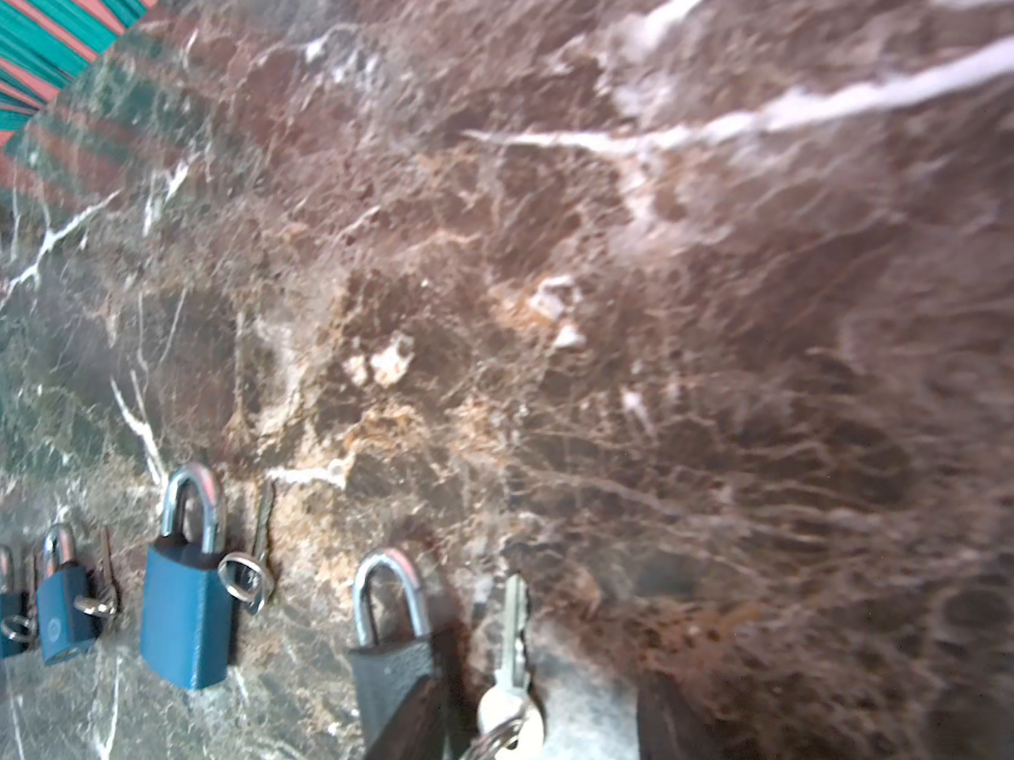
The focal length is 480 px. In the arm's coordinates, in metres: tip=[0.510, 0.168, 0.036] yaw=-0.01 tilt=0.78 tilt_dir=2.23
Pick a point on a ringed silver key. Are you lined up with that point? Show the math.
Ringed silver key: at (511, 671)
Going straight down, the gripper lands at: (567, 675)
Offset right in the image ≈ -0.014 m
Offset up in the image ≈ -0.001 m
Image right, in the arm's axes = (cos(yaw), sin(yaw)) = (cos(-0.01), sin(-0.01)) = (1.000, -0.010)
Image up, in the arm's axes = (-sin(yaw), cos(yaw)) = (0.010, 1.000)
Move = offset right × image right + offset up × image up = -0.014 × (1.000, -0.010) + (-0.001) × (0.010, 1.000) = (-0.014, -0.001) m
Target = tip + move = (0.510, 0.168) + (-0.014, -0.001) = (0.496, 0.167) m
Distance to move = √((-0.014)² + (-0.001)²) = 0.014 m
Lined up (within 0.02 m)? 0.014 < 0.02, so yes
